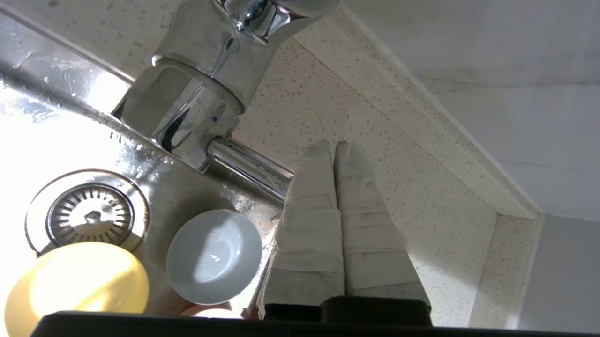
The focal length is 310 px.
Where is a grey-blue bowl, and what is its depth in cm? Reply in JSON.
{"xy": [214, 255], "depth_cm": 39.1}
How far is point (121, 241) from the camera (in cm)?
34.7
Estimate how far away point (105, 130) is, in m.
0.34
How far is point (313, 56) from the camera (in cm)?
22.9
